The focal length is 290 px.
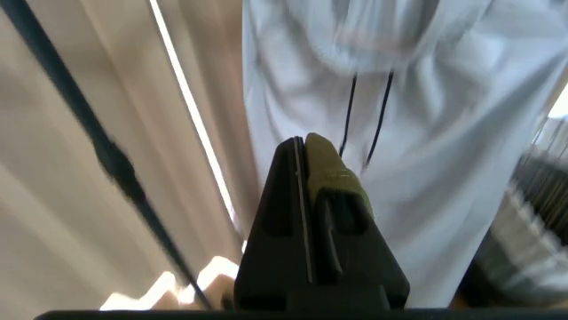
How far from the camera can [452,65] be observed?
30.2cm

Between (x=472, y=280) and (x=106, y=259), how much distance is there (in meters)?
1.08

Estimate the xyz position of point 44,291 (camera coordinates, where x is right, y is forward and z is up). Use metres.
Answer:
(-0.660, 0.795, -0.368)

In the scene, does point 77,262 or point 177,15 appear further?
point 77,262

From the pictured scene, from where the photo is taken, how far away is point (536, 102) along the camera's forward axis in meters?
0.28

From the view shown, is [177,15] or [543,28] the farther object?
[177,15]

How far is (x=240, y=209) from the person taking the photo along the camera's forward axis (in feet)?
2.91

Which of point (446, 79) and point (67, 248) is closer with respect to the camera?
point (446, 79)

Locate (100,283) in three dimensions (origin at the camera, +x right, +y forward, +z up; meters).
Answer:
(-0.546, 0.862, -0.375)

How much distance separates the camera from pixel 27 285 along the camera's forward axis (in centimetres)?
75.3

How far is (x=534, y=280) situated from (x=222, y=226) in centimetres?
83.2

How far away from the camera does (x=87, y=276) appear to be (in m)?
0.82

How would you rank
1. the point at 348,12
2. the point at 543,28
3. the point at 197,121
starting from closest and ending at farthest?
the point at 543,28, the point at 348,12, the point at 197,121

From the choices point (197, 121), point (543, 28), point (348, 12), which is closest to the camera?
point (543, 28)

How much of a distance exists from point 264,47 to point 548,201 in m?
1.00

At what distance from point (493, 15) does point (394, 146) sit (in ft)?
0.60

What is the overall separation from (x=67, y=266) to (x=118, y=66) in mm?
596

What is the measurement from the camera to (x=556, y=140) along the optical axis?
2.611ft

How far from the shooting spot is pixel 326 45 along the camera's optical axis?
1.134ft

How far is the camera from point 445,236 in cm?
43.0

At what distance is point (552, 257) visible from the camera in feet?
1.95

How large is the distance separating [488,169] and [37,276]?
1.02 m

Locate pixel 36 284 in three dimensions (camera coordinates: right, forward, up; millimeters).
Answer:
(-656, 765, -337)
